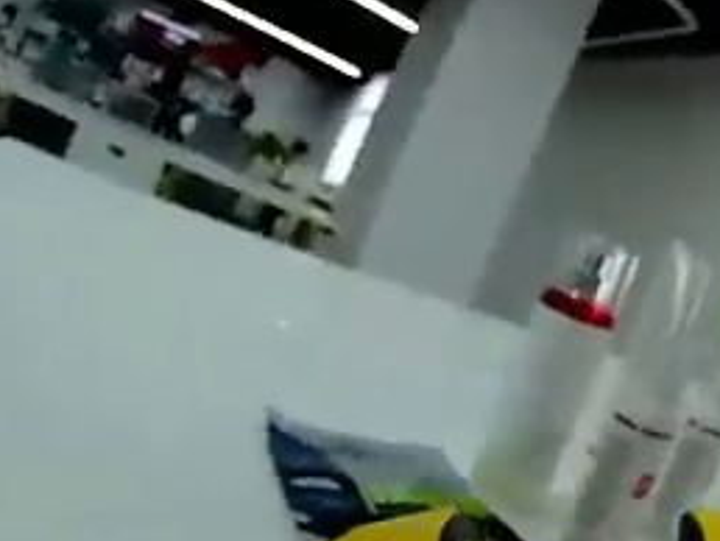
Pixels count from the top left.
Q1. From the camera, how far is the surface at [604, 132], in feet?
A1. 12

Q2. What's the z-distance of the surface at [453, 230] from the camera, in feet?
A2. 10

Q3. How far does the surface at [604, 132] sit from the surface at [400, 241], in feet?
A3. 5

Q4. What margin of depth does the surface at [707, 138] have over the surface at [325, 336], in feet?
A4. 7

